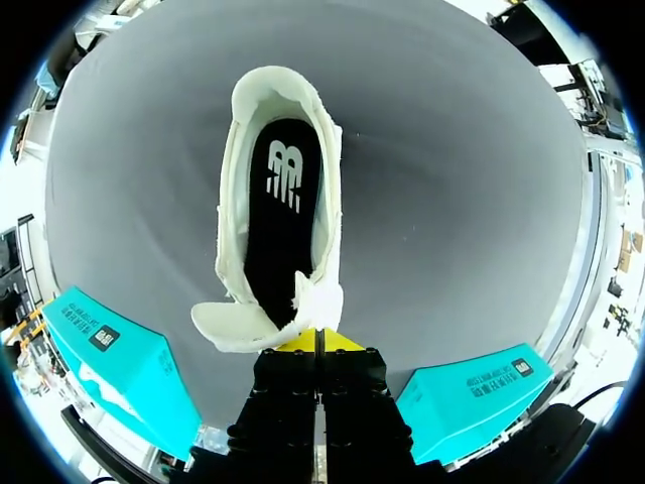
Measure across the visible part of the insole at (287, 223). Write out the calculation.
Real size ~ 5.6 cm
Endpoints: (249, 220), (313, 226)
Apparent size = sqrt((313 - 249)**2 + (226 - 220)**2) = 64 px
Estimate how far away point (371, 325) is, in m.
0.25
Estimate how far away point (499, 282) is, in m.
0.24
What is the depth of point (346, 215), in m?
0.21
